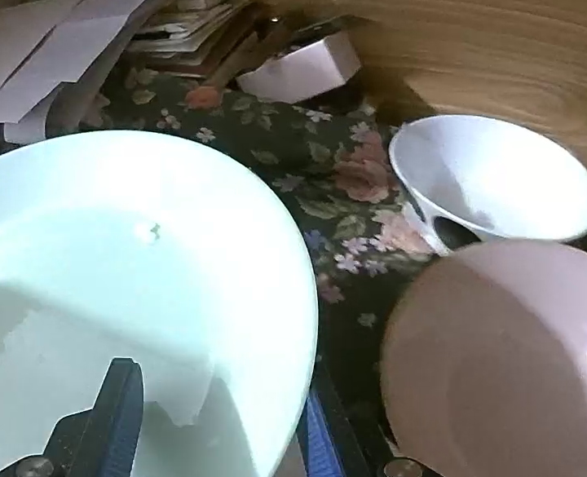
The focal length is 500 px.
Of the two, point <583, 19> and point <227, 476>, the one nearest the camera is point <227, 476>.
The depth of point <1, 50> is 306 mm.
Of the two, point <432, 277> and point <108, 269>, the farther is point <432, 277>.
